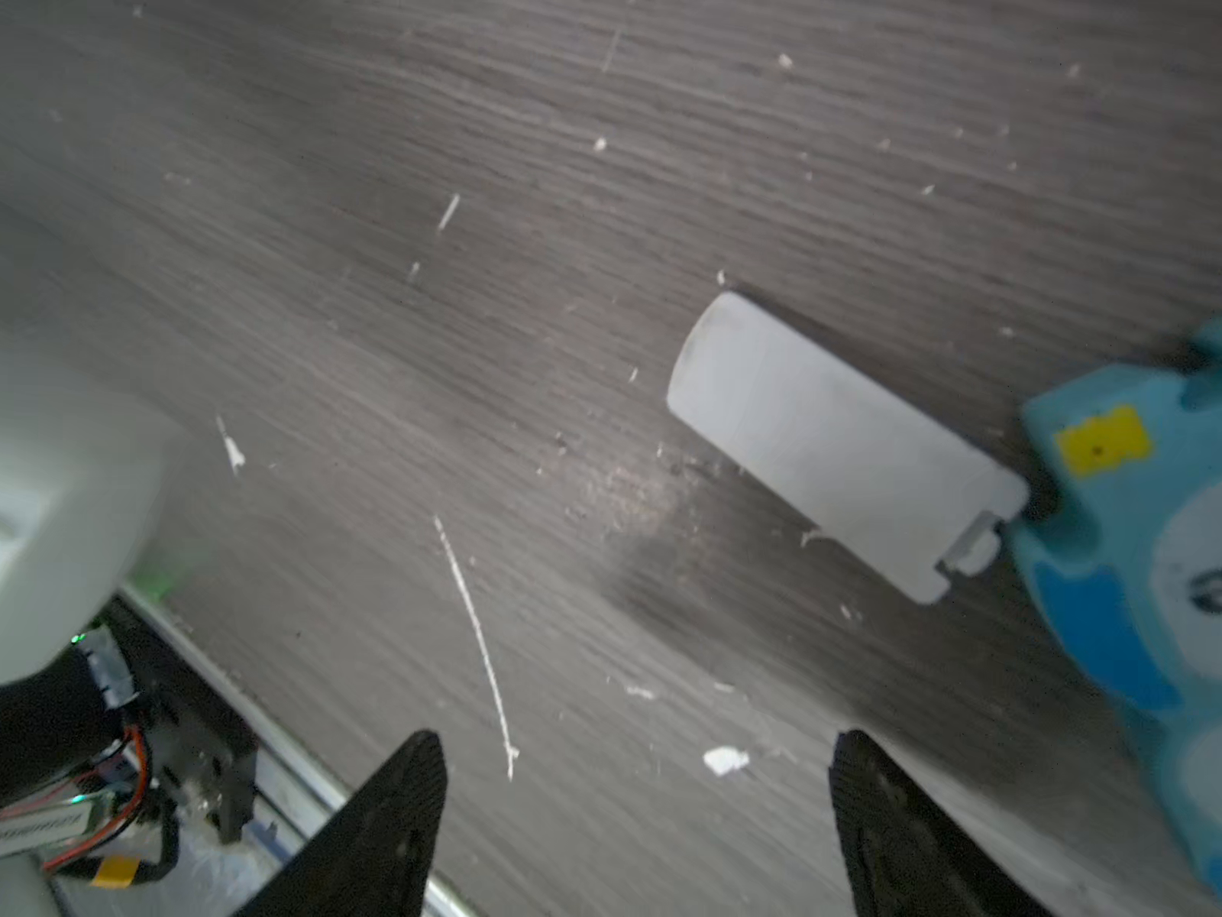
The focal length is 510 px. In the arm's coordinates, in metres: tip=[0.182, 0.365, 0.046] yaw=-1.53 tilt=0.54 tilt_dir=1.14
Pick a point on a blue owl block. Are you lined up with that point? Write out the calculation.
Blue owl block: pixel (1216, 562)
Going straight down, the gripper lands at: (694, 664)
Offset right in the picture ~ 0.075 m
Offset up in the picture ~ 0.045 m
Picture right, in the arm's axes = (cos(yaw), sin(yaw)) = (cos(-1.53), sin(-1.53)) = (0.041, -0.999)
Picture up, in the arm's axes = (-sin(yaw), cos(yaw)) = (0.999, 0.041)
Move = offset right * picture right + offset up * picture up = 0.075 * (0.041, -0.999) + 0.045 * (0.999, 0.041) = (0.048, -0.073) m
Goal = tip + move = (0.182, 0.365) + (0.048, -0.073) = (0.230, 0.292) m
Distance to move = sqrt(0.048**2 + (-0.073)**2) = 0.087 m
Lined up (within 0.02 m)? 0.087 >= 0.02, so no
